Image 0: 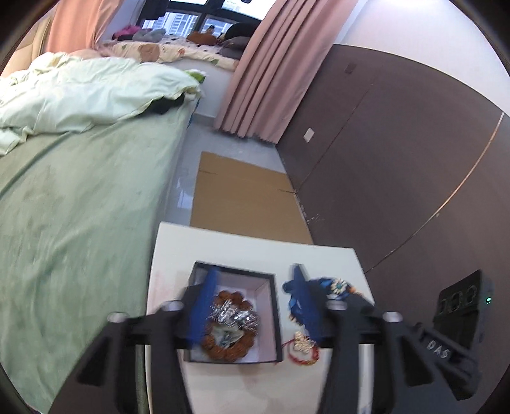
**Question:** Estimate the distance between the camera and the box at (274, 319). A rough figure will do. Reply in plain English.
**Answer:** The box at (274, 319) appears at a camera distance of 214 mm.

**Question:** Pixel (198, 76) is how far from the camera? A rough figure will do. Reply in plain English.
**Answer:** Pixel (198, 76) sits 926 mm from the camera.

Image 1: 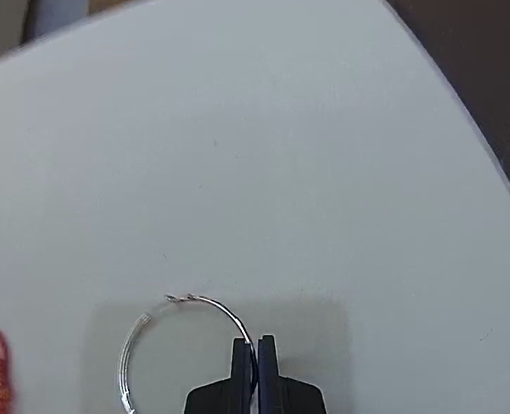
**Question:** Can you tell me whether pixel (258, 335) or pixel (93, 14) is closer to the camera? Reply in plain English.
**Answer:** For pixel (258, 335) versus pixel (93, 14), closer to the camera is pixel (258, 335).

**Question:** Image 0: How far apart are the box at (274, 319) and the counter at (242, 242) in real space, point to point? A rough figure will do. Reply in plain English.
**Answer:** A string stretched from the box at (274, 319) to the counter at (242, 242) would measure 154 mm.

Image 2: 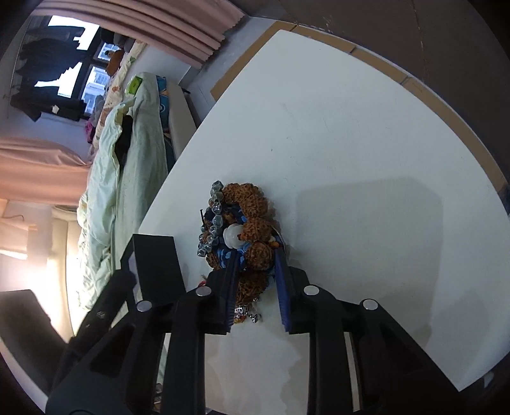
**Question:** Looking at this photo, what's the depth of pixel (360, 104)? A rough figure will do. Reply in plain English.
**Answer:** The distance from the camera to pixel (360, 104) is 107 mm.

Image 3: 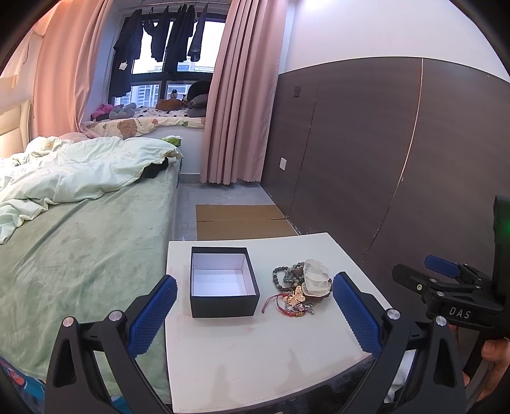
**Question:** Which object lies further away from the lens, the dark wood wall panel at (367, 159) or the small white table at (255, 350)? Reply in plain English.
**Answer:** Of the dark wood wall panel at (367, 159) and the small white table at (255, 350), the one farther from the camera is the dark wood wall panel.

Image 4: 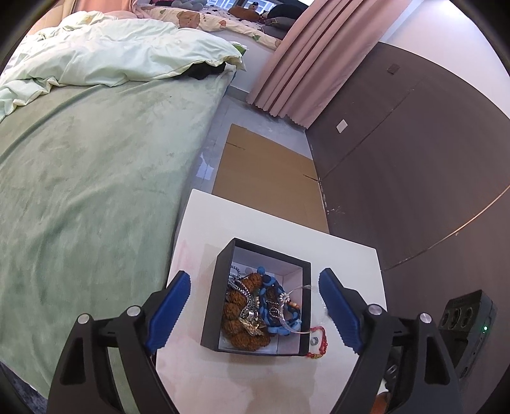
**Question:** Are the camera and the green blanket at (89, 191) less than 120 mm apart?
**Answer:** No.

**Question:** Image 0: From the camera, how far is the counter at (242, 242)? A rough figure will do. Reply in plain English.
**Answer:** Along the camera's viewing axis, the counter at (242, 242) is 339 mm out.

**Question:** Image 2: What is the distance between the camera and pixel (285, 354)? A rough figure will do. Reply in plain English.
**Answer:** Looking through the camera, pixel (285, 354) is about 121 mm away.

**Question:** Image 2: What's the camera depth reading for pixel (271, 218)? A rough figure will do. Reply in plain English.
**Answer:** The camera is separated from pixel (271, 218) by 149 mm.

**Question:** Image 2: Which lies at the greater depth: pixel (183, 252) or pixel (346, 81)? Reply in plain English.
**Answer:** Of pixel (183, 252) and pixel (346, 81), the camera is farther from pixel (183, 252).

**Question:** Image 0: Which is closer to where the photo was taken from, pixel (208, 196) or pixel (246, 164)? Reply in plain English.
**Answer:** Of pixel (208, 196) and pixel (246, 164), the camera is closer to pixel (208, 196).

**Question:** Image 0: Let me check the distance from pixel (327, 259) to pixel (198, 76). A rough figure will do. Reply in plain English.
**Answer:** A string stretched from pixel (327, 259) to pixel (198, 76) would measure 1201 mm.

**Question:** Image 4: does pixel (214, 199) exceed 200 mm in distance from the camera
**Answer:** Yes.

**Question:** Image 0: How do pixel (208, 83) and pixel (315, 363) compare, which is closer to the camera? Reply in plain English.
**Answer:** Of pixel (208, 83) and pixel (315, 363), the camera is closer to pixel (315, 363).

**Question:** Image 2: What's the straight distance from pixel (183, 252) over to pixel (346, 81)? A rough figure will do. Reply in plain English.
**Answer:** The Euclidean distance from pixel (183, 252) to pixel (346, 81) measures 250 mm.

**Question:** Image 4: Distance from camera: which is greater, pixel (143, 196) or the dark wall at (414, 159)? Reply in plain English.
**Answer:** When pixel (143, 196) and the dark wall at (414, 159) are compared by camera distance, the farther is the dark wall at (414, 159).

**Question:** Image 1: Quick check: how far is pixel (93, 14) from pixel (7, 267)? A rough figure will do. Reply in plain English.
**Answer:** The segment joining pixel (93, 14) and pixel (7, 267) has a length of 1018 mm.

